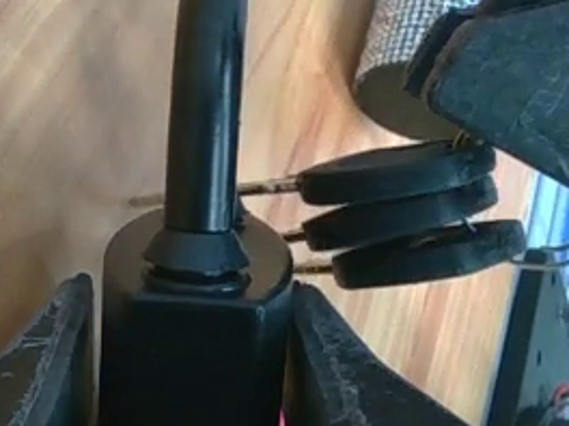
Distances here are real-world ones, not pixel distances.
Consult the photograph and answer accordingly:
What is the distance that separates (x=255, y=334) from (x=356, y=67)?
0.503 feet

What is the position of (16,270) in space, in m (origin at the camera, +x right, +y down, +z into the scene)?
(-0.041, 0.009, 0.141)

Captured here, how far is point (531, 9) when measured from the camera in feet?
0.398

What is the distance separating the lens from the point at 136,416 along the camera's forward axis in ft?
0.359

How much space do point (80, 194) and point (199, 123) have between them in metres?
0.053

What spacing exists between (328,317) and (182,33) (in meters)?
0.043

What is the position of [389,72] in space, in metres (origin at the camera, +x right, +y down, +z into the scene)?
(0.025, -0.035, 0.235)

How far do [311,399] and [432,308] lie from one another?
20.0 centimetres

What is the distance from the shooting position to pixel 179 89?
0.354 ft

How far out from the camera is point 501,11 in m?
0.126

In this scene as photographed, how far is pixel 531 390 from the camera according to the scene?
381 millimetres

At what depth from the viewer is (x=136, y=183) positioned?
168mm

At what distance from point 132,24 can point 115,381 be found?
79 mm

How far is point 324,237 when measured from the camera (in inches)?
5.58

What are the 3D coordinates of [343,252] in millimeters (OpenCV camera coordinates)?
(9, 6, 143)

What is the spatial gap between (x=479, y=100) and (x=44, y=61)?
2.69 inches

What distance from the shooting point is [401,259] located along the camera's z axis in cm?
14.0

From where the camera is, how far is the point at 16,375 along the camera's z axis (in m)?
0.100
